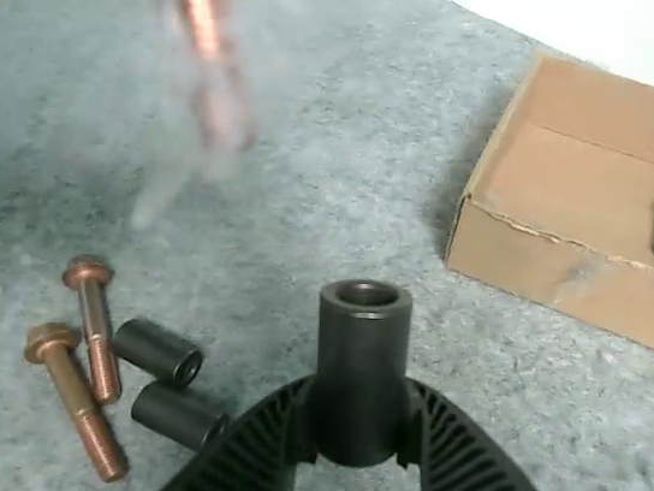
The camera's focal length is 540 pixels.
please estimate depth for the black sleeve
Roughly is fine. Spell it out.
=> ten centimetres
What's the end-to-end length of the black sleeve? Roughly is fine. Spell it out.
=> four centimetres
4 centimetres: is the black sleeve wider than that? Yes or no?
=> no
